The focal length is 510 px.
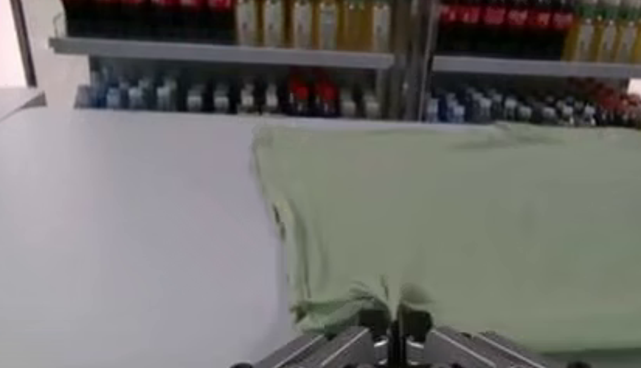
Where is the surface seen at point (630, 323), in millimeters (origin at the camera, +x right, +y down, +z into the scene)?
(200, 90, 311)

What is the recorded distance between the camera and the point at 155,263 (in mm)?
376

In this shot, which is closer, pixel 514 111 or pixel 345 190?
pixel 345 190

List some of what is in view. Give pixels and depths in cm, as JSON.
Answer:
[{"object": "cloth", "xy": [564, 221], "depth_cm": 44.6}]

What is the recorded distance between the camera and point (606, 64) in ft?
4.821

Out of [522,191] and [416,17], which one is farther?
[416,17]

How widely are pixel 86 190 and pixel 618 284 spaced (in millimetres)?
445

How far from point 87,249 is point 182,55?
1072 millimetres

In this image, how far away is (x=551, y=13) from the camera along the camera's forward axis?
1.430m

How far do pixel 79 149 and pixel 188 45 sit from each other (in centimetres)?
87.4

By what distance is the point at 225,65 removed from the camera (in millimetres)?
1645

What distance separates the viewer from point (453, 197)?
481 mm

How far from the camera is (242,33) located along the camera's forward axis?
4.551 feet

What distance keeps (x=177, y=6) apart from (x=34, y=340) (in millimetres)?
1200

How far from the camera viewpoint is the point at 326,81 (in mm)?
1597

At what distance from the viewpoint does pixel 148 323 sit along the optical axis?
32.0 cm

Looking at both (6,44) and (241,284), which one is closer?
(241,284)

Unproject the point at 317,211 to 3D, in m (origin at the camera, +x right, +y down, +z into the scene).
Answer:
(-0.002, 0.024, 0.441)
